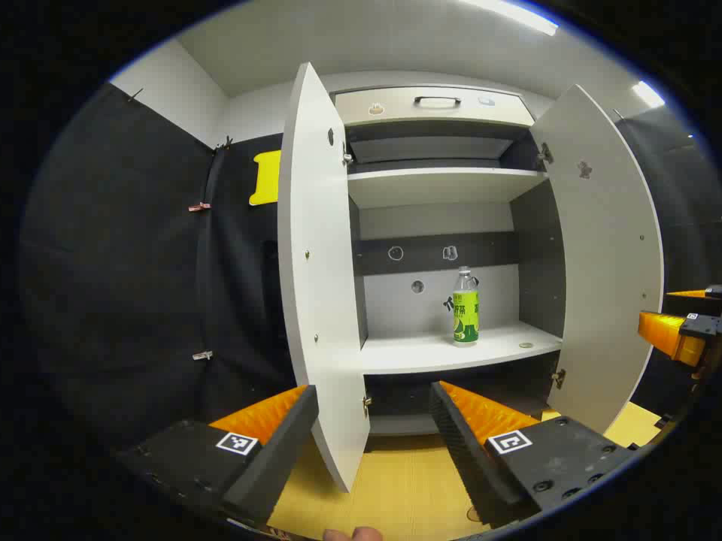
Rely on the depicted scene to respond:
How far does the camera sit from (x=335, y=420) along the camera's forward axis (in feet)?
0.839

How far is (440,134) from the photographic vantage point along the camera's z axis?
20.57 inches

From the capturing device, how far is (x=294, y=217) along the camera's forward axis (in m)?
0.222

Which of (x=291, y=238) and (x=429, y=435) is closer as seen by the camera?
(x=291, y=238)

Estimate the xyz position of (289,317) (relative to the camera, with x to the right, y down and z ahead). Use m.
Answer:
(-0.067, 0.050, 0.214)

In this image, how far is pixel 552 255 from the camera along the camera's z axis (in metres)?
0.462

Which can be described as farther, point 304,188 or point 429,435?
point 429,435

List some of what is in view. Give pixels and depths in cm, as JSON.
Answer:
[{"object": "upright green-labelled bottle", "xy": [465, 309], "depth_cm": 52.8}, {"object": "white cabinet shelf", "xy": [420, 353], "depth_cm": 52.2}, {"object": "small round disc", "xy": [526, 346], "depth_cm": 43.9}]

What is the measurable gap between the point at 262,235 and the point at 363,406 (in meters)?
0.840

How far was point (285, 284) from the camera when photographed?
0.215m

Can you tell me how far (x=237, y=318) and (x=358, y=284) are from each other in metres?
0.658

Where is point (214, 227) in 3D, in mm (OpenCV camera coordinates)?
(-669, -223, 938)

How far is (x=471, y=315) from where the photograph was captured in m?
0.526

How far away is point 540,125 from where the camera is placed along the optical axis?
0.356 meters

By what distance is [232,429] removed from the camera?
7.9 cm

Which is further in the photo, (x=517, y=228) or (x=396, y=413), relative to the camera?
(x=517, y=228)

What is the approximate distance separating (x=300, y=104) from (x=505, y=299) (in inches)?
31.25

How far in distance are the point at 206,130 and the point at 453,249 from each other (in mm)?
1576
